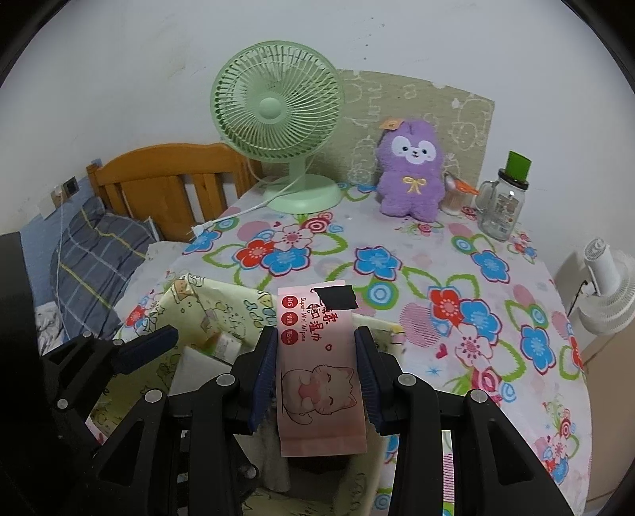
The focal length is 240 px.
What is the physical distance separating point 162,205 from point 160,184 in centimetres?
8.9

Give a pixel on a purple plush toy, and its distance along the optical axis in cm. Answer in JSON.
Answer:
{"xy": [413, 174], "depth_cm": 41.1}

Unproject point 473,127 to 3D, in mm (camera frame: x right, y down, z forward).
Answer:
(358, -328, 395)

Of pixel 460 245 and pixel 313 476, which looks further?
pixel 460 245

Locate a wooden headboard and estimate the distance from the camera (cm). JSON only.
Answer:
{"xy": [167, 182], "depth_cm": 67.8}

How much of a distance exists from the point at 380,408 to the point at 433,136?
1.744 feet

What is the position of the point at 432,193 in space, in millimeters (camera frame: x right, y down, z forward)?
(227, -152, 418)

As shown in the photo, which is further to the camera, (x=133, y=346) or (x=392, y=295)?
(x=392, y=295)

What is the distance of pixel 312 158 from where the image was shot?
57.0 cm

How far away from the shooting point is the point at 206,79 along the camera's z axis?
0.450m

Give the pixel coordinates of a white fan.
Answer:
(607, 285)

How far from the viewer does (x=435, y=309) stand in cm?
29.3

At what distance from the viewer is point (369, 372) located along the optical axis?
8.6 cm

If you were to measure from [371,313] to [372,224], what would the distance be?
0.669ft

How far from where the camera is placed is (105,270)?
602 millimetres

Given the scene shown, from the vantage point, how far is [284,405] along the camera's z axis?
0.103m

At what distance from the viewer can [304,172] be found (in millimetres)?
479

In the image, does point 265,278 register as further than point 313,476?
Yes

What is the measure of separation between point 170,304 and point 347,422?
172 millimetres

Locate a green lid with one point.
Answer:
(518, 166)

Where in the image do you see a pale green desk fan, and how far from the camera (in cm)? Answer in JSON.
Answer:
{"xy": [278, 131], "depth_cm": 32.8}

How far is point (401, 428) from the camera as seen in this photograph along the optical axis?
65mm

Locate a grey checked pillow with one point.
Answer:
(95, 254)
